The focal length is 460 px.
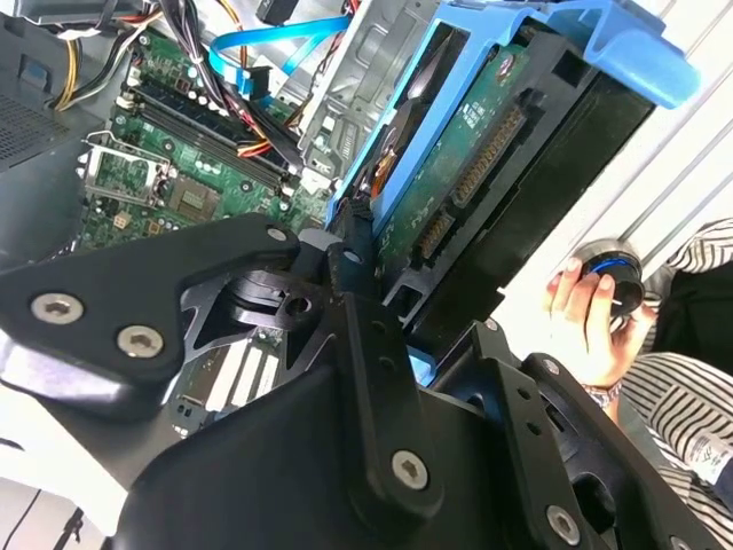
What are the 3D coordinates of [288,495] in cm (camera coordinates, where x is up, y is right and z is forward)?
(-2.9, -1.0, 5.9)

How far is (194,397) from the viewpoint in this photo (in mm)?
428

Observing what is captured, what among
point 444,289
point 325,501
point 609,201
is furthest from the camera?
point 609,201

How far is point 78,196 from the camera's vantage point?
1.383ft

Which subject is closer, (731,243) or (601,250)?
(601,250)

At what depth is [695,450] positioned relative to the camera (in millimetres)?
646

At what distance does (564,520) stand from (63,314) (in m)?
0.078

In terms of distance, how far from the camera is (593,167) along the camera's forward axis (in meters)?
0.103

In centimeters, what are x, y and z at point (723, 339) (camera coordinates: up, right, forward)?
(-9.6, 51.8, 64.8)

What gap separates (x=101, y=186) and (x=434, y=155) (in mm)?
376

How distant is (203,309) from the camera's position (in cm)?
9.1

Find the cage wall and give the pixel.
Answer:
(378,59)

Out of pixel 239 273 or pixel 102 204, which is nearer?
pixel 239 273

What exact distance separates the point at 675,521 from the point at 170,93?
412 millimetres

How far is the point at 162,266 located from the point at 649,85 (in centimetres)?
9.9

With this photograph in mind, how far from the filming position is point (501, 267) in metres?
0.117

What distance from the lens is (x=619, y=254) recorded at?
0.444 meters

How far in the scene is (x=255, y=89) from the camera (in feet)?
0.711
